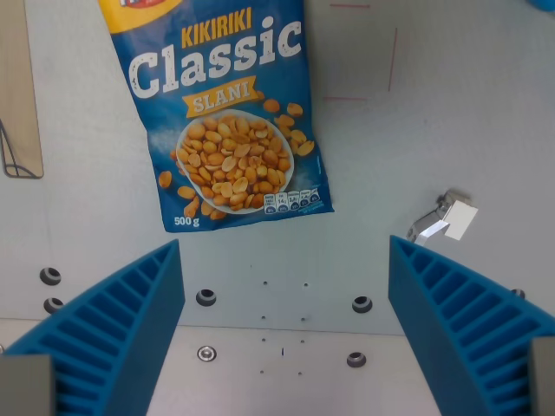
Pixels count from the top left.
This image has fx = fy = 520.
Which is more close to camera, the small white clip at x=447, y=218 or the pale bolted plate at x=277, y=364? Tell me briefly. the small white clip
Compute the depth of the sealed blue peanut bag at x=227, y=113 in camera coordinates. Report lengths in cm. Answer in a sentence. I'd estimate 35.5 centimetres.
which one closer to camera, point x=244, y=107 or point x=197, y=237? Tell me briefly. Point x=244, y=107.
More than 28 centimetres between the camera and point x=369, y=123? yep
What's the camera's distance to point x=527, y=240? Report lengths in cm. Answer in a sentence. It's about 43.1 centimetres away.
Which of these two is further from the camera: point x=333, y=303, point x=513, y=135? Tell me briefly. Point x=333, y=303, by depth.
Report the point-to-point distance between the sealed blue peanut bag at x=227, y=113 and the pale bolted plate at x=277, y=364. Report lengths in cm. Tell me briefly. Around 24.5 centimetres, point to point.
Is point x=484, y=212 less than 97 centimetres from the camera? yep
